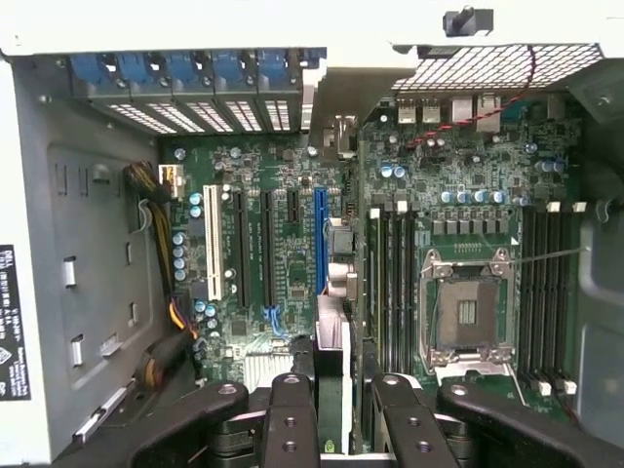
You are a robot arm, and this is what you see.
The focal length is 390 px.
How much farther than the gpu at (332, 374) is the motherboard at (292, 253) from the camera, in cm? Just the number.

17.6

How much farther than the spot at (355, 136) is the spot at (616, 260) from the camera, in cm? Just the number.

14.3

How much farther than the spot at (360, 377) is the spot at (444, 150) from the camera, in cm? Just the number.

17.5

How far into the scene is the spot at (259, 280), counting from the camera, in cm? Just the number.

29.9

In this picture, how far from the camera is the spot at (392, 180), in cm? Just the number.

29.6

